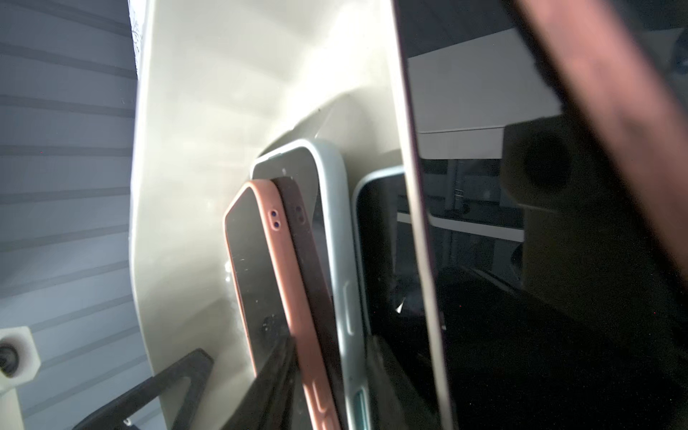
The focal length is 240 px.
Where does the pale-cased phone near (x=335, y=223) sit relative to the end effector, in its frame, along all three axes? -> left 0.0 inches / up 1.8 inches / forward 0.6 inches
